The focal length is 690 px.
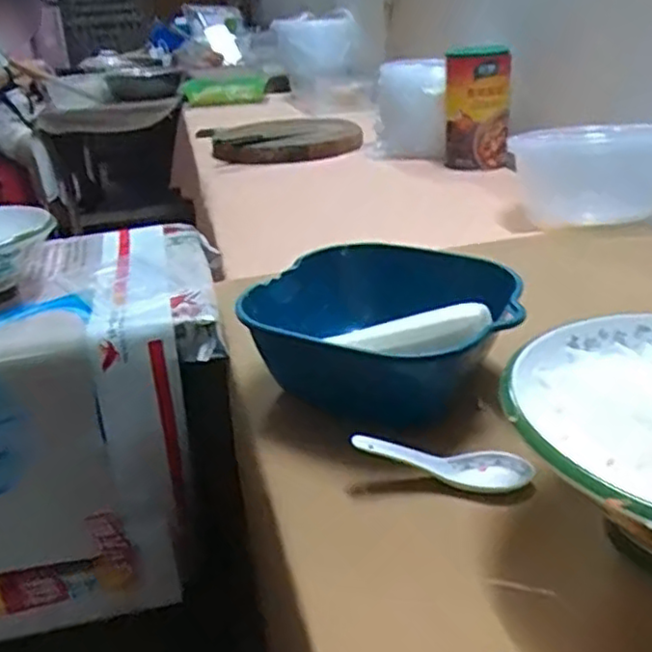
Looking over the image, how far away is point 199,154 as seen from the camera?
158.2 cm

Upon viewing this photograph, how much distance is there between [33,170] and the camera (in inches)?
85.73

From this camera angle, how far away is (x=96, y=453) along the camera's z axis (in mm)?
730

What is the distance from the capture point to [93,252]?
0.896 metres

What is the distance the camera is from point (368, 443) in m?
0.482

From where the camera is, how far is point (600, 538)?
16.97 inches

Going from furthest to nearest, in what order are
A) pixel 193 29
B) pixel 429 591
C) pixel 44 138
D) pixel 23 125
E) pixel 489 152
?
1. pixel 193 29
2. pixel 23 125
3. pixel 44 138
4. pixel 489 152
5. pixel 429 591

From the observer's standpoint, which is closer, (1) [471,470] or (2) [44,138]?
(1) [471,470]

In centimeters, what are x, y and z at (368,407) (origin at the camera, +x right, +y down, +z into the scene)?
(3.6, 6.8, 57.6)

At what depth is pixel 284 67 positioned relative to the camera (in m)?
2.036

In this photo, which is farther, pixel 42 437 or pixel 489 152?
pixel 489 152

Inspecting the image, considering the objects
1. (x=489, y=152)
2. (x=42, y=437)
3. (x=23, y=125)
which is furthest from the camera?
(x=23, y=125)

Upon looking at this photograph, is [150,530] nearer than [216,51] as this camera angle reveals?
Yes

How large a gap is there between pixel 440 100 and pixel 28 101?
1.545 meters

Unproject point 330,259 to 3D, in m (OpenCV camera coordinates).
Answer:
(0.004, -0.061, 0.641)

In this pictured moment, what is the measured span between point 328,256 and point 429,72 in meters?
0.830

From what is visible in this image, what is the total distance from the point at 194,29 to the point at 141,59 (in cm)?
24.4

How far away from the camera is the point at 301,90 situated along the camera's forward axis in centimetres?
206.6

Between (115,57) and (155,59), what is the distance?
0.278m

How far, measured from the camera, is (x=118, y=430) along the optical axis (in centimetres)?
72.6

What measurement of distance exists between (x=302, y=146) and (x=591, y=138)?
0.614 metres

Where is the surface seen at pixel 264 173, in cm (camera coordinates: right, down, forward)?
(-10.7, -26.6, 120.6)

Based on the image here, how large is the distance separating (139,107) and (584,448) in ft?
6.242
